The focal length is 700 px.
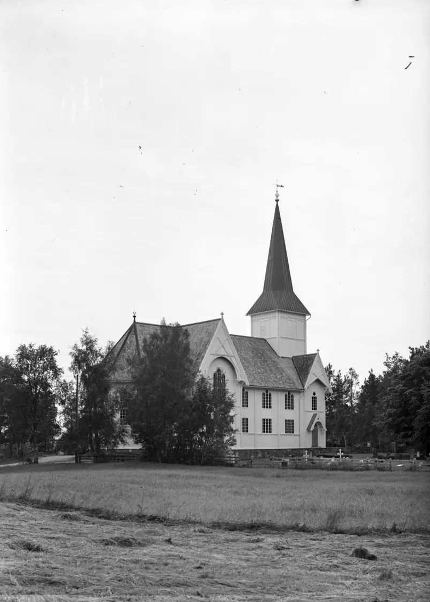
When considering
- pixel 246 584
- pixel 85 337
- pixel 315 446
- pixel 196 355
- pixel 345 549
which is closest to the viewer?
pixel 246 584

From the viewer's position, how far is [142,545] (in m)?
13.5

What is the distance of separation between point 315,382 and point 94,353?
31997 mm

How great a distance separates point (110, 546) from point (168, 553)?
4.15 feet

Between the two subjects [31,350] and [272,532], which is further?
[31,350]

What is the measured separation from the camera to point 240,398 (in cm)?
6922

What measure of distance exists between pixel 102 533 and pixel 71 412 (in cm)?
3894

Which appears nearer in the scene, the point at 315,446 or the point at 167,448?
the point at 167,448

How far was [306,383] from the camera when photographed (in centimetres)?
7625

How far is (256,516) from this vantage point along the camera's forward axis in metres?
18.6

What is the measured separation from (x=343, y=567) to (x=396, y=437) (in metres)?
48.6

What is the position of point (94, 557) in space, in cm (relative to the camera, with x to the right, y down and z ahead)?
(-206, 438, 1189)

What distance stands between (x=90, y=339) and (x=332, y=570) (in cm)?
4433

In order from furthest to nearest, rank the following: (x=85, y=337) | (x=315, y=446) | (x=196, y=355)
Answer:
(x=315, y=446)
(x=196, y=355)
(x=85, y=337)

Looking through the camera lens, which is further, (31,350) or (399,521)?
(31,350)

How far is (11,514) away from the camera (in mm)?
17455

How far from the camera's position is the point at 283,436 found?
73.3 m

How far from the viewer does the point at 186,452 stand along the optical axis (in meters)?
51.6

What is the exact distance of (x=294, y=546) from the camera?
13.8 metres

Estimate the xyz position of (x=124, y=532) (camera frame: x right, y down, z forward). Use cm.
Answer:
(-195, 503, 1513)

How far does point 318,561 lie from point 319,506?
9.49 metres

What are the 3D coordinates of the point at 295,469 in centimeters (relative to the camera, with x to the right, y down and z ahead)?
(549, 1143, 4732)

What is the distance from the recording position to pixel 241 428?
69.2 m
